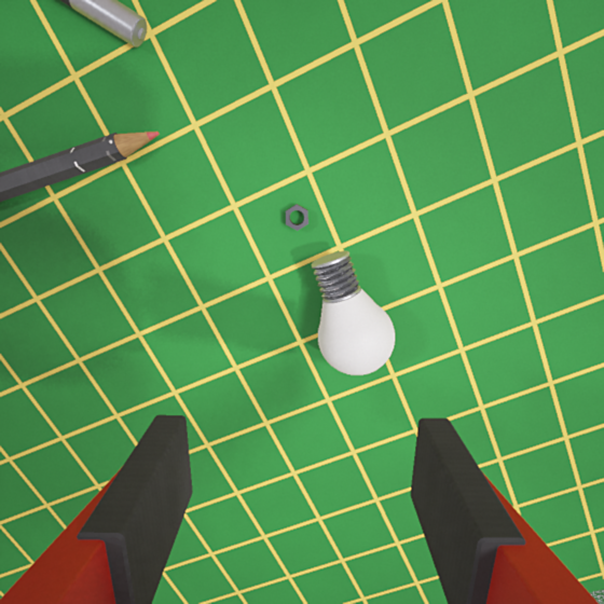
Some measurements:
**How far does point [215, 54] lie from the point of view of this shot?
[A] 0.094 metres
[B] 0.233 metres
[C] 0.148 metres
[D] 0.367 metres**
[C]

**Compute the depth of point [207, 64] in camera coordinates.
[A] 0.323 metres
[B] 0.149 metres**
[B]

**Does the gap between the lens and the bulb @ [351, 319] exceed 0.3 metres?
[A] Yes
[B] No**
[B]

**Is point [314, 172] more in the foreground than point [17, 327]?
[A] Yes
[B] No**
[A]

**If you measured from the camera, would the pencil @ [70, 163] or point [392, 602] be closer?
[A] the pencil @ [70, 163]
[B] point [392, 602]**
[A]

